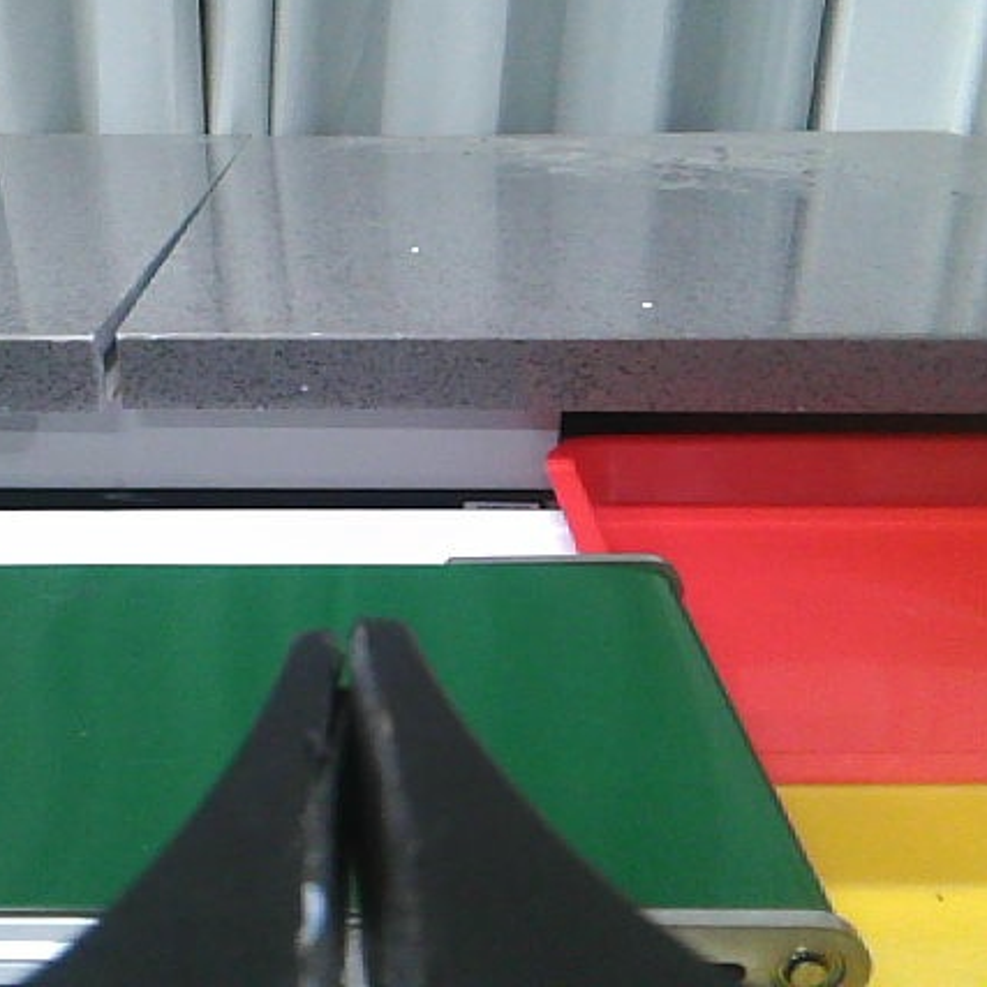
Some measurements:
**Question:** left shift needed to align gripper with the yellow tray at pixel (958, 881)?
**Answer:** No.

**Question:** Tell me the along-axis distance from the gripper's tips to the yellow tray.
**Answer:** 175 mm.

**Question:** Where does the yellow tray lie vertically with respect to the gripper's line of approach, according to the wrist camera?
**Answer:** Down 183 mm.

